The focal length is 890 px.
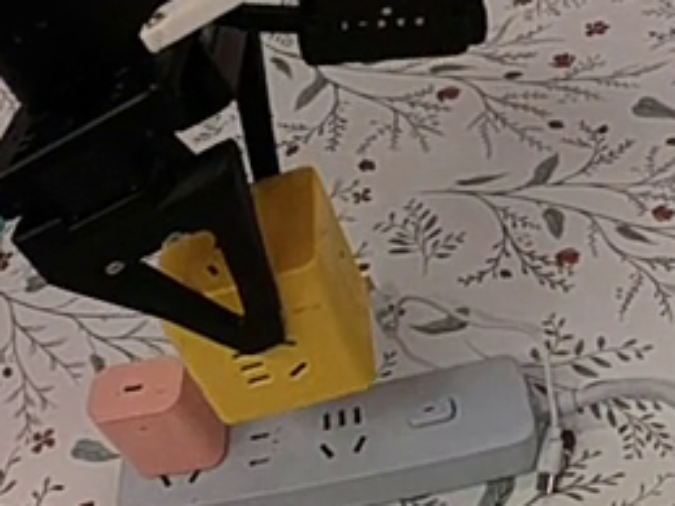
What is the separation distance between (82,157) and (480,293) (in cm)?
23.8

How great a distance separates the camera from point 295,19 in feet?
0.80

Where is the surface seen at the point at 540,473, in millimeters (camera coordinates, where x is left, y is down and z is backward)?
(-78, 88, -338)

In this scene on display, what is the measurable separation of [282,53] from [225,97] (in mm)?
404

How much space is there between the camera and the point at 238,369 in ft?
0.98

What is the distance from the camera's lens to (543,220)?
436mm

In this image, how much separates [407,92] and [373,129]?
0.122ft

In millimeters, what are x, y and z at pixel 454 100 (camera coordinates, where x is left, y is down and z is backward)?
(-71, -93, -532)

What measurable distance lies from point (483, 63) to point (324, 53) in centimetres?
33.0

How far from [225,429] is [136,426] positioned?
40 millimetres

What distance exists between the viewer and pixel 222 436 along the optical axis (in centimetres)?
35.6

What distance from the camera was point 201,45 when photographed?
0.24 metres

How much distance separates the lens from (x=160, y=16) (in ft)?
0.77

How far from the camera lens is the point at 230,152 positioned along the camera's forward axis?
23.6 cm

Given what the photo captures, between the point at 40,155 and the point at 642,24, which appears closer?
the point at 40,155

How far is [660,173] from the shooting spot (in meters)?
0.43

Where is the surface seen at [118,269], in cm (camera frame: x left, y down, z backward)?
(6.2, 0.6, -24.7)

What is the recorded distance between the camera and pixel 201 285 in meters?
0.28

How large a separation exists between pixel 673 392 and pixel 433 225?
0.16m
